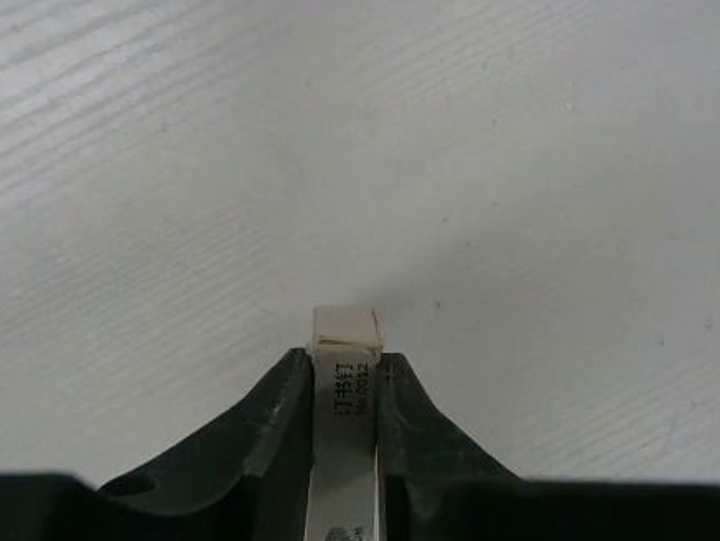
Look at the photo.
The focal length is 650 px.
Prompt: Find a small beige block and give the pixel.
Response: (345, 327)

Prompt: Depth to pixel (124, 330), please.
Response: ~0.179 meters

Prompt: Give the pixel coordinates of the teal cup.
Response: Teal cup not found

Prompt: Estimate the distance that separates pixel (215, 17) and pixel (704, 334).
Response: ~0.177 meters

